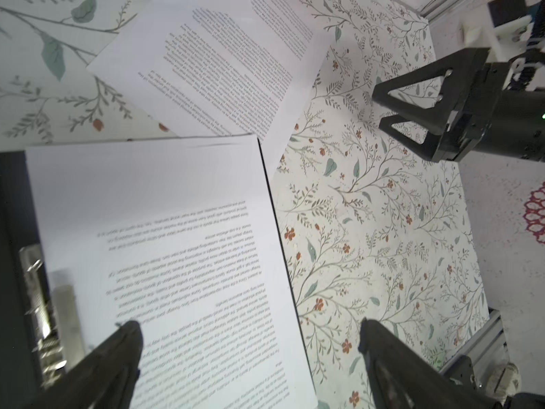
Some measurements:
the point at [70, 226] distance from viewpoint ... 170mm
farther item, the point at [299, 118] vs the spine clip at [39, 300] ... the point at [299, 118]
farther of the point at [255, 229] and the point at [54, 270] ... the point at [255, 229]
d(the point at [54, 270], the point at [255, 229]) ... 178mm
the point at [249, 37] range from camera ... 298mm
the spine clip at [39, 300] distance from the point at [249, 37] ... 339mm
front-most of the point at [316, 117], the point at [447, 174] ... the point at [316, 117]
